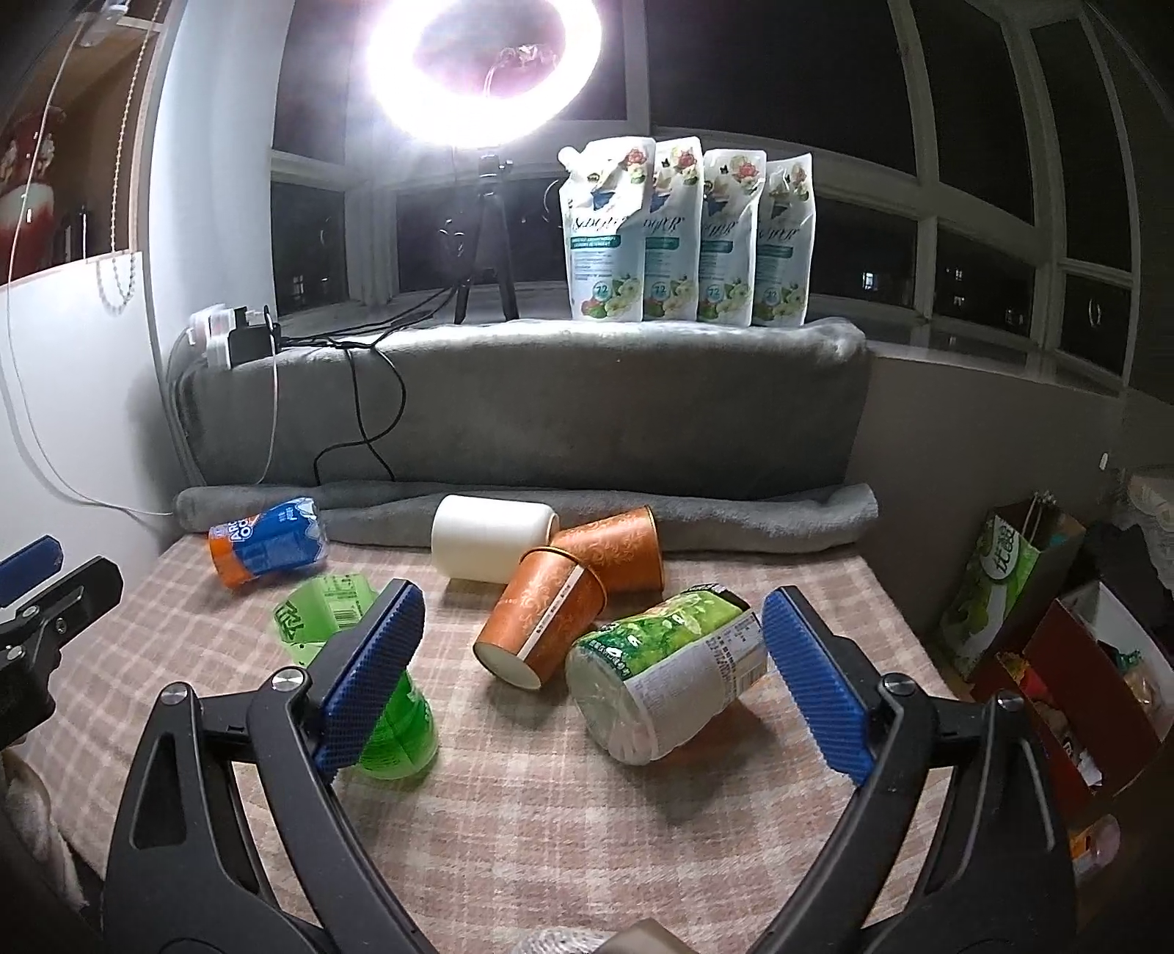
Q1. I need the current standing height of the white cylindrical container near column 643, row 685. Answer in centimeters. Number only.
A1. 8.1

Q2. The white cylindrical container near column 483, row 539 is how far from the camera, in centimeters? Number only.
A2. 34.7

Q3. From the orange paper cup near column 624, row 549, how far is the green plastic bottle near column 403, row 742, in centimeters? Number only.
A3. 20.7

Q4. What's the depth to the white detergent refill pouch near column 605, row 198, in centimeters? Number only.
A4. 44.4

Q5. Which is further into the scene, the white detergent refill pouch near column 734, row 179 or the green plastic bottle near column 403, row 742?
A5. white detergent refill pouch

